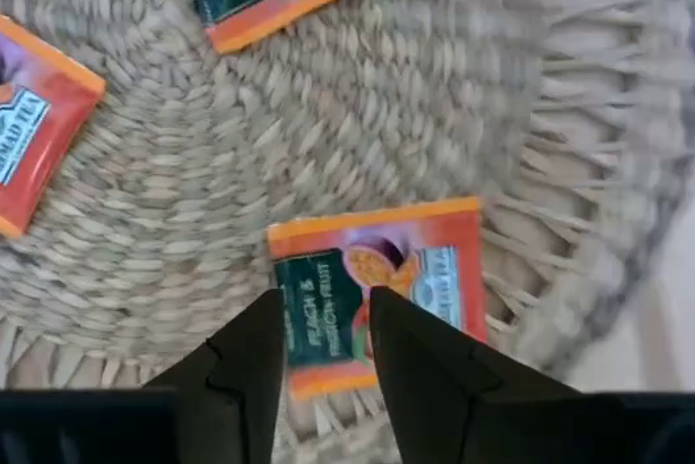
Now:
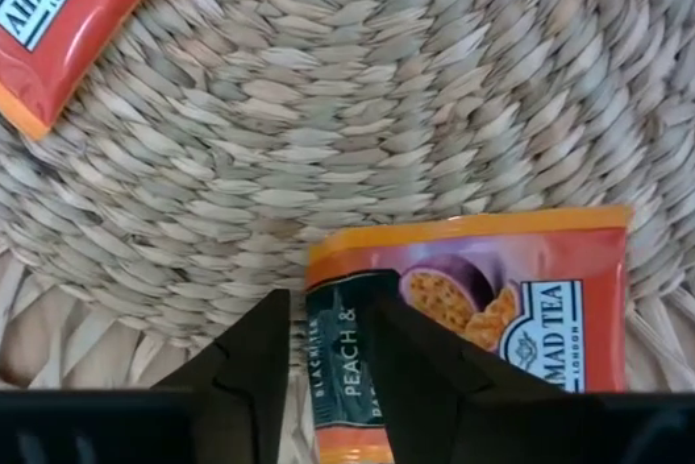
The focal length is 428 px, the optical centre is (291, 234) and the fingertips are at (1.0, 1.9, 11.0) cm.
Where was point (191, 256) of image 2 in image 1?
[129, 298]
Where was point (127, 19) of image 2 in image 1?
[63, 156]
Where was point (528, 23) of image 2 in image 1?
[305, 113]
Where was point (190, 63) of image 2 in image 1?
[107, 174]
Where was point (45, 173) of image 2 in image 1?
[24, 261]
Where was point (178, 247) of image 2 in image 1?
[119, 293]
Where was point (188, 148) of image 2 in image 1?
[115, 226]
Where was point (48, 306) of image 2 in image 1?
[36, 353]
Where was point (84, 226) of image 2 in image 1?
[54, 291]
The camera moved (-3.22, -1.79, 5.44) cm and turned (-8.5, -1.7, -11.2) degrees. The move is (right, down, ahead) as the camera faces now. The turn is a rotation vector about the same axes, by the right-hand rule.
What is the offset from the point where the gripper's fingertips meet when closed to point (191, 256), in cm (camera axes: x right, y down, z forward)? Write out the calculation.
Match in image 1: (129, 298)
Lens distortion: small
Corrected for the turn = (129, 298) rotated by (8.5, 1.7, 11.2) degrees = (141, 203)
Disparity in y = 203 - 256 = -53 px
Pixels from centre = 203 - 234 = -31 px
Depth = (focal length * move down - pixels from centre * move ahead) / disparity = (428 * (-1.79) - (-31) * 5.44) / (-53) = (-766.12 - (-168.64)) / (-53) = -597.48 / (-53) = 11.3 cm
Right of the camera = (x - centre x) * depth / focal length = (191 - 291) * 11.3 / 428 = -2.6 cm
Down from the camera = (y - centre y) * depth / focal length = (256 - 234) * 11.3 / 428 = 0.6 cm
Offset = (right, down, depth) - fingertips = (-2.6, 0.6, 11.3) - (1.0, 1.9, 11.0) = (-3.6, -1.3, 0.3) cm
Between the fingers? maybe
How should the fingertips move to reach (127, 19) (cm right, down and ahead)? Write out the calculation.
Match in image 1: (63, 156)
Lens distortion: small
Corrected for the turn = (63, 156) rotated by (8.5, 1.7, 11.2) degrees = (95, 46)
Disparity in x = 95 - 127 = -32 px
Pixels from centre = 95 - 291 = -196 px
Depth = (focal length * move right - pixels from centre * move ahead) / disparity = (428 * (-3.22) - (-196) * 5.44) / (-32) = (-1378.16 - (-1066.24)) / (-32) = -311.92 / (-32) = 9.7 cm
Right of the camera = (x - centre x) * depth / focal length = (127 - 291) * 9.7 / 428 = -3.7 cm
Down from the camera = (y - centre y) * depth / focal length = (19 - 234) * 9.7 / 428 = -4.9 cm
Offset = (right, down, depth) - fingertips = (-3.7, -4.9, 9.7) - (1.0, 1.9, 11.0) = (-4.7, -6.8, -1.3) cm
Between the fingers? no
